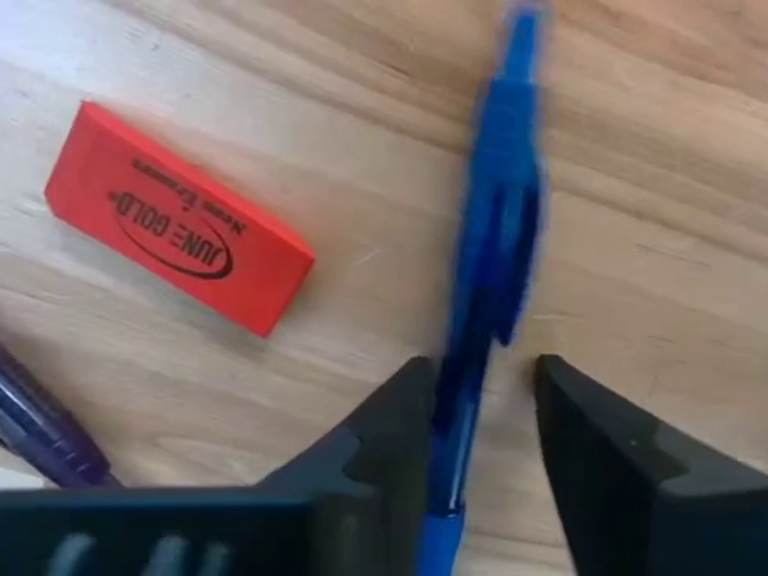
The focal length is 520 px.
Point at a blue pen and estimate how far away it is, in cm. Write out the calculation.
Position in the image: (506, 191)
Edges: (455, 285), (523, 296)
Span in the image = √((523 - 455)² + (296 - 285)²) = 69 px
Physical span ≈ 1.3 cm
Depth = focal length · physical span / span in the image = 520 · 1.3 / 69 = 9.8 cm
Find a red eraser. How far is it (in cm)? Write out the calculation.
Position in the image: (127, 191)
Edges: (62, 150), (291, 297)
Span in the image = √((291 - 62)² + (297 - 150)²) = 272 px
Physical span ≈ 4.6 cm
Depth = focal length · physical span / span in the image = 520 · 4.6 / 272 = 8.8 cm
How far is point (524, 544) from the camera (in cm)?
12.2
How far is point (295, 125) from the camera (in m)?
0.092
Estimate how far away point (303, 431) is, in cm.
11.1
